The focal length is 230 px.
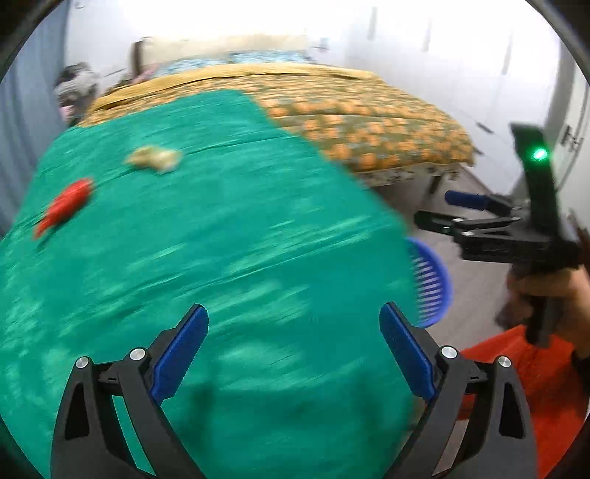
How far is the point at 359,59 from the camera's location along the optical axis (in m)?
1.923

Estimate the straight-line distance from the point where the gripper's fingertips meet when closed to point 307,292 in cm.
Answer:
4.4

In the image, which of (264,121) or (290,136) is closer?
(290,136)

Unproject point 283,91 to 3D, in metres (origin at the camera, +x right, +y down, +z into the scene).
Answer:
(-0.036, -0.501, 0.610)

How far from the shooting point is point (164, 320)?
14.3 centimetres

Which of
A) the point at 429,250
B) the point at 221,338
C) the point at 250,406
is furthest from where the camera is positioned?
the point at 429,250

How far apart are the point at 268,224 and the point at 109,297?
0.170m

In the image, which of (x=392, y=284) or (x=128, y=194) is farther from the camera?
(x=128, y=194)

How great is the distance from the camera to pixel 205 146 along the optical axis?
329 mm

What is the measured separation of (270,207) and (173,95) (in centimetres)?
77.3

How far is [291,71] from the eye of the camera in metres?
1.005

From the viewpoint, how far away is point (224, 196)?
0.244 meters

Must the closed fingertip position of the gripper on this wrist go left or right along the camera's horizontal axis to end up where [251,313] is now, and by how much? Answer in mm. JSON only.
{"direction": "left", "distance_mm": 31}

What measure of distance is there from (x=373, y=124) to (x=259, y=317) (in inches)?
26.10

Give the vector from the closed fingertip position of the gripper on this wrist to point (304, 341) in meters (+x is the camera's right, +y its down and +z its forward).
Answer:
(0.007, 0.032, 0.016)

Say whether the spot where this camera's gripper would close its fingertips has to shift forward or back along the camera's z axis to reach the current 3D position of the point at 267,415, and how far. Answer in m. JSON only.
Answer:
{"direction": "back", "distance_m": 0.020}

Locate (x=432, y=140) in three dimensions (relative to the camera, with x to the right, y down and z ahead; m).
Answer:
(0.538, -0.412, 0.687)

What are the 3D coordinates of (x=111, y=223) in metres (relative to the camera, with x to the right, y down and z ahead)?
(-0.219, -0.026, 0.203)

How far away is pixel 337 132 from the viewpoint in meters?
0.545

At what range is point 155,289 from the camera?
0.159 metres

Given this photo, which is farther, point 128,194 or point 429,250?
point 429,250

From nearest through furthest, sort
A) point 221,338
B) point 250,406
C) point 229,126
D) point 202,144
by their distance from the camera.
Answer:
point 250,406 < point 221,338 < point 202,144 < point 229,126

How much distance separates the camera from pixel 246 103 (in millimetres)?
479

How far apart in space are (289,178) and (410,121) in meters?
0.699

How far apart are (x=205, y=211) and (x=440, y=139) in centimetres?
94.2

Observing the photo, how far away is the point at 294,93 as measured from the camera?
60.1 cm

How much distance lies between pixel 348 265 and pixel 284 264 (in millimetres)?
55
